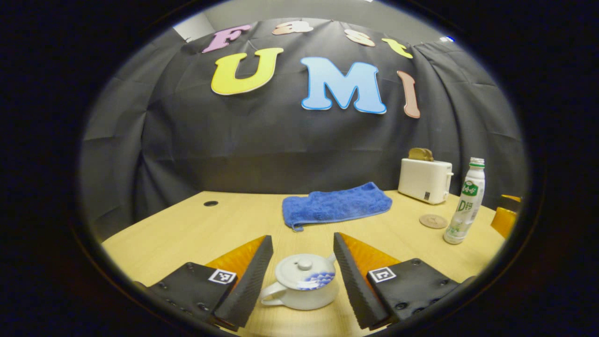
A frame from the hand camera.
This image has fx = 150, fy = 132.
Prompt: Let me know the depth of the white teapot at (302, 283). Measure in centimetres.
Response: 9.8

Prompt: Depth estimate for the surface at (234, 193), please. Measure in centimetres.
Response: 62.2

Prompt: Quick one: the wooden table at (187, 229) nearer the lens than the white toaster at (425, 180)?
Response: yes

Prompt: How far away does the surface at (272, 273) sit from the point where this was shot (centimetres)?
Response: 18.4

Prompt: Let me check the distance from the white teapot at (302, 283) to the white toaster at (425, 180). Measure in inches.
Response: 22.0

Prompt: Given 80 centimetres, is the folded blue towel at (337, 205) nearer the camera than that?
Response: yes

